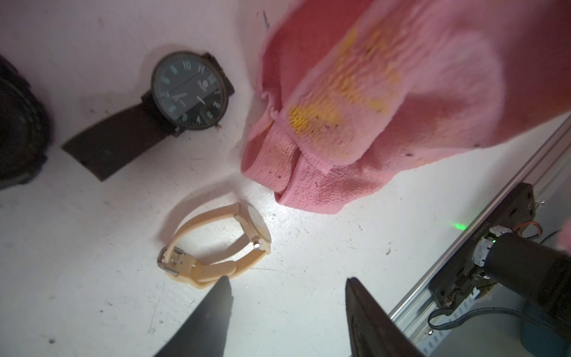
I need to line up with the beige watch seen at (x=183, y=267). How far sideways? Answer: 6.9 cm to the left.
Is the cloth seen at (x=455, y=84) leftward or rightward of the gripper? Answer: Going by the photo, right.
Would the beige watch seen at (x=183, y=267) remain out ahead of the end effector after it moves 1.5 cm forward? Answer: Yes
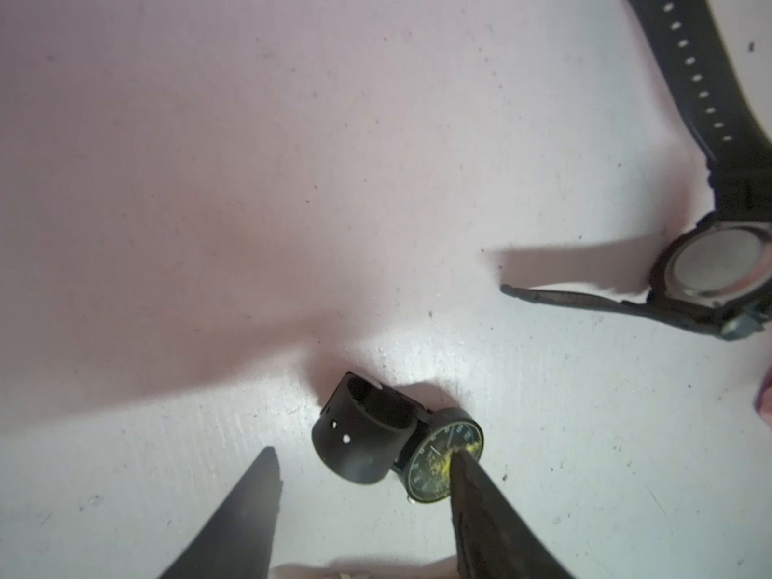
I need to line up with the black watch seen at (x=737, y=274). How far sideways? Answer: 14.8 cm to the right.
Is the dial seen at (x=458, y=435) leftward or rightward of the gripper? Answer: Going by the photo, right.
Would the dial seen at (x=458, y=435) remain out ahead of the end effector after it moves 1.8 cm forward? Answer: Yes
